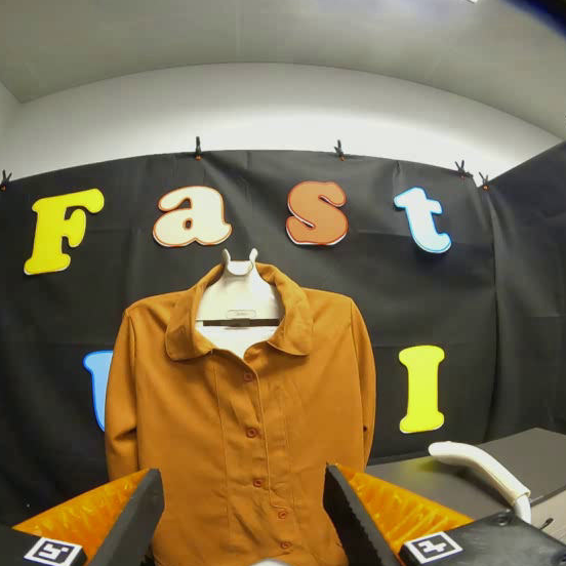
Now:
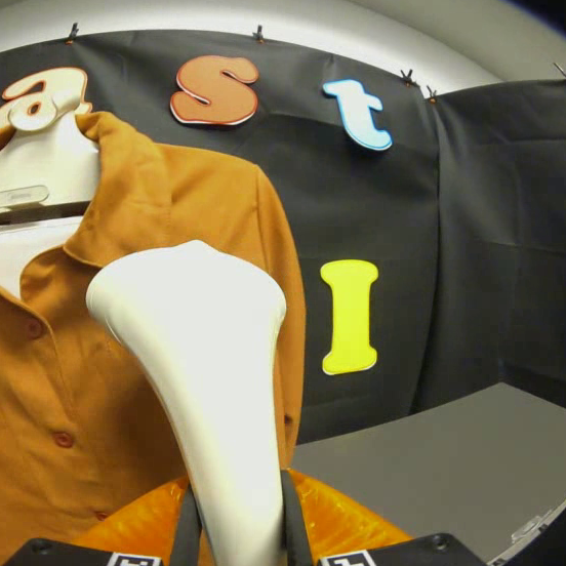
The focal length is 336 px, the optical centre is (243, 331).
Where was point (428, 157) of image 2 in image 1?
[483, 249]
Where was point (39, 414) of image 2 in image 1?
[242, 419]
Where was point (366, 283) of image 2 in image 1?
[435, 363]
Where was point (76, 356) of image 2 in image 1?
[266, 391]
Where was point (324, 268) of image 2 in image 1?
[401, 353]
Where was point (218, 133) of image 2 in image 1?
[322, 252]
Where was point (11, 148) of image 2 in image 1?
[226, 282]
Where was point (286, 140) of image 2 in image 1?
[370, 254]
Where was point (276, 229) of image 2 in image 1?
[361, 336]
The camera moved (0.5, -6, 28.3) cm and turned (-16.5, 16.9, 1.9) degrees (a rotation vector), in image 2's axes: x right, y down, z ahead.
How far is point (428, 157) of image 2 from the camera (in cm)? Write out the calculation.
In image 1: (483, 249)
Lens distortion: too large to triangulate
Depth by eye ≈ 81.6 cm
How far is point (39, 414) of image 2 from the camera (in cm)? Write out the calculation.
In image 1: (242, 419)
Lens distortion: too large to triangulate
Depth by eye ≈ 21.0 cm
